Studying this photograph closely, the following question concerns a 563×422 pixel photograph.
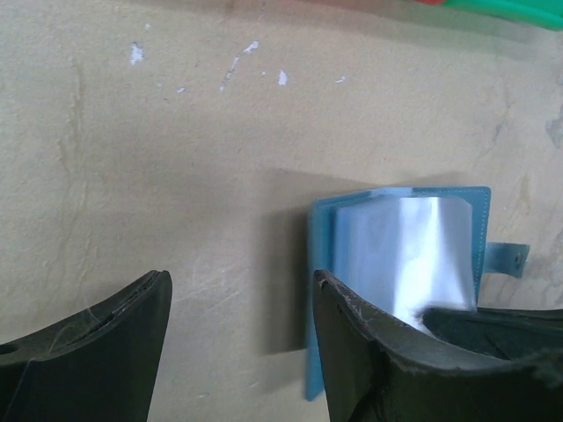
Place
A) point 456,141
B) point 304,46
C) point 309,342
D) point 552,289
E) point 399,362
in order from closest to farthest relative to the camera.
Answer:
point 399,362, point 304,46, point 309,342, point 456,141, point 552,289

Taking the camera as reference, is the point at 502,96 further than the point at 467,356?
Yes

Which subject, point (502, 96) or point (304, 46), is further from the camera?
point (502, 96)

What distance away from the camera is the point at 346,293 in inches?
4.55

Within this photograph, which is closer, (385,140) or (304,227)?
(304,227)

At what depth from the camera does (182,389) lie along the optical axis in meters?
0.19

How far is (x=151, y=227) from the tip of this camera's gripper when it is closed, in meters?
0.05

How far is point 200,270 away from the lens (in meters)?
0.18

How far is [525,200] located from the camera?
0.32m

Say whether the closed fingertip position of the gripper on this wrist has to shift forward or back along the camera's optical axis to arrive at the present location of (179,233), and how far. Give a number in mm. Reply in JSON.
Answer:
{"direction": "forward", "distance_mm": 28}

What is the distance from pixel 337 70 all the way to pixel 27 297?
184 millimetres

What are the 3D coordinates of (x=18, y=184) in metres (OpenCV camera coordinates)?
(-0.101, -0.010, 0.139)

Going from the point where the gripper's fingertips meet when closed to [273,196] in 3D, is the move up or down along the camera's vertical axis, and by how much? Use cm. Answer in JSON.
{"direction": "up", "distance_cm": 3.4}

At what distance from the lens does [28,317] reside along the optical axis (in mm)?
147

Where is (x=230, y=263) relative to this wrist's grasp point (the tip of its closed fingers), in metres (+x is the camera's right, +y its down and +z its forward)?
(-0.010, 0.000, 0.044)

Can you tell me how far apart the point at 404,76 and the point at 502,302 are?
0.22 metres

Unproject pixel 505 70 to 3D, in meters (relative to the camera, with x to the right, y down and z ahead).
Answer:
(0.162, -0.102, 0.283)

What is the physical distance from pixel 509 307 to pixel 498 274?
0.139 feet

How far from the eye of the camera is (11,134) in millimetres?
135

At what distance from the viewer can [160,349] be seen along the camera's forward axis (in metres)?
0.13

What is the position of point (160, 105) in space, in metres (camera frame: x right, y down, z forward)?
(-0.053, -0.046, 0.162)

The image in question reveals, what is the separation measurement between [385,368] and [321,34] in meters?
0.18

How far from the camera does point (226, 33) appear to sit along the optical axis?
0.566 feet

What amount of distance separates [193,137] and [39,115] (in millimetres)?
62

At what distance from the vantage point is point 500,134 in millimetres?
292

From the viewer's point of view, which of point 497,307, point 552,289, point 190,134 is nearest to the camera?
point 190,134

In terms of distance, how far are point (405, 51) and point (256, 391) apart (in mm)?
218
